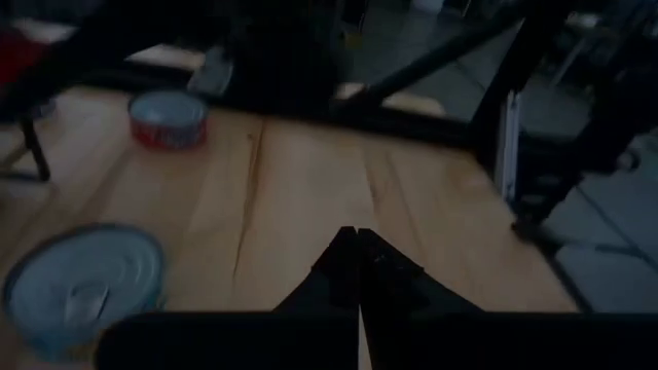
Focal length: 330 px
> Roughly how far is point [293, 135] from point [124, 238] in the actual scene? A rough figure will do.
266 mm
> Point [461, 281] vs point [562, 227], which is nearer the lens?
point [461, 281]
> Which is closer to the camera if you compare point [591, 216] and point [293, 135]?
point [293, 135]
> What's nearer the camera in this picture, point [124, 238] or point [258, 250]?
point [124, 238]
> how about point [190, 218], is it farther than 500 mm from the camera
nope
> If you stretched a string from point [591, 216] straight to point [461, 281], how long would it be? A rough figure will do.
2351 mm
